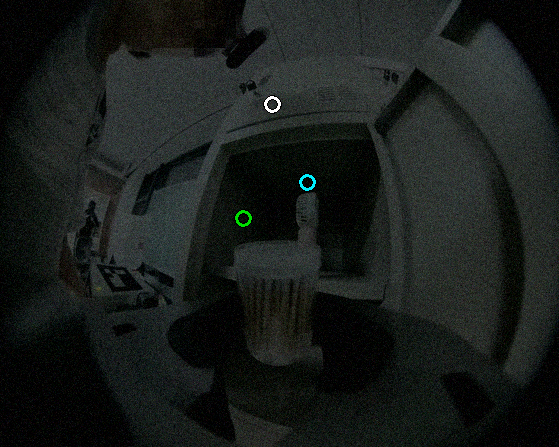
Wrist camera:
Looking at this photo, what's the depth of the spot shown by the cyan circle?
33.4cm
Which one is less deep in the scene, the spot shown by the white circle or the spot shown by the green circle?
the spot shown by the white circle
